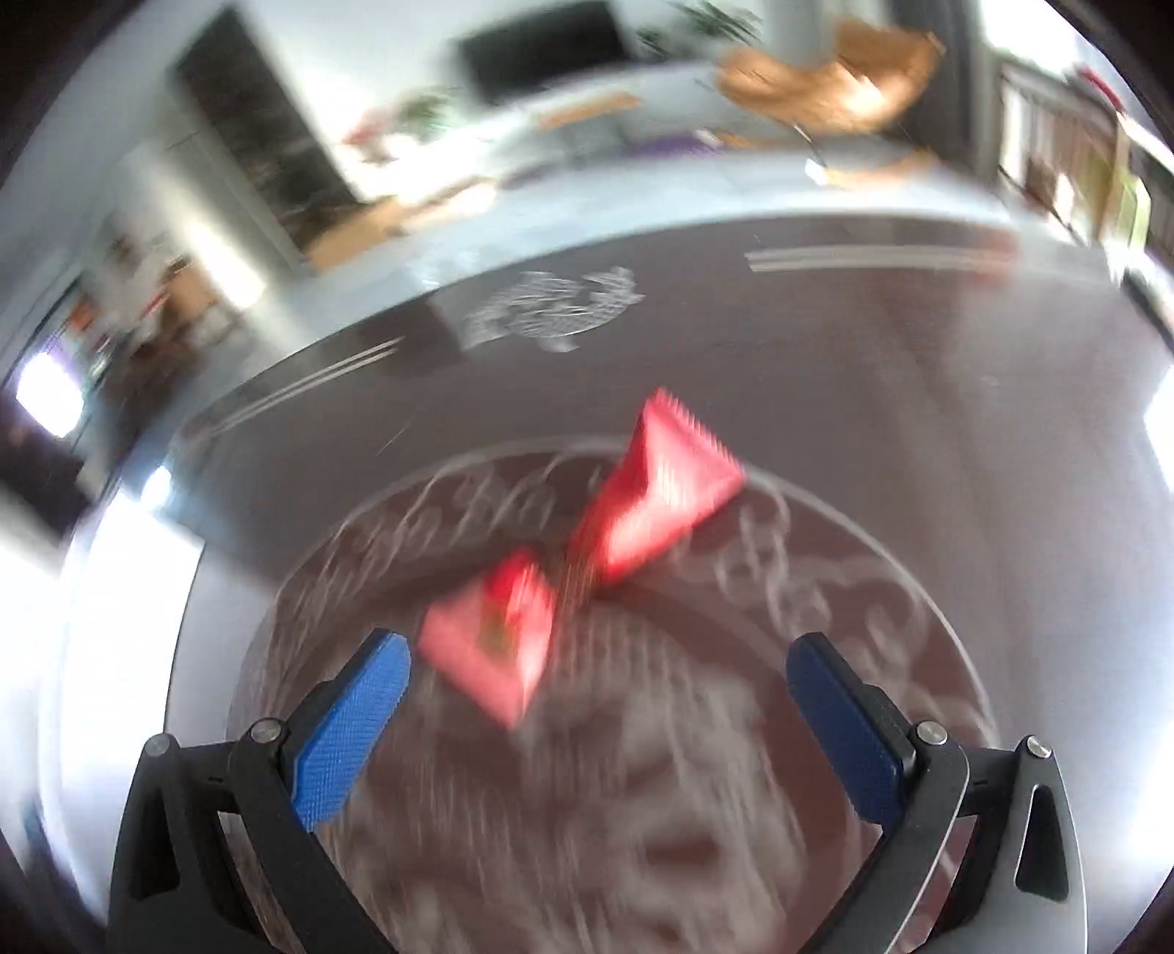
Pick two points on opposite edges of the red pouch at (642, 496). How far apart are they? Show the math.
Actual span ≈ 7.2 cm
Opposite edges: (567, 575), (706, 431)
Apparent span = √((706 − 567)² + (575 − 431)²) = 200 px
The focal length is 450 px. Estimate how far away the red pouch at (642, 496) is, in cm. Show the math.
Depth = focal length × actual span ÷ apparent span = 450 × 7.2 ÷ 200 = 16.2 cm
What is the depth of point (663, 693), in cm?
12.9
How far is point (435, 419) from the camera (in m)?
0.229
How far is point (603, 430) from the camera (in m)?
0.188
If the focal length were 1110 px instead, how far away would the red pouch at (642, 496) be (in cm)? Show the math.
Depth = focal length × actual span ÷ apparent span = 1110 × 7.2 ÷ 200 = 40.0 cm
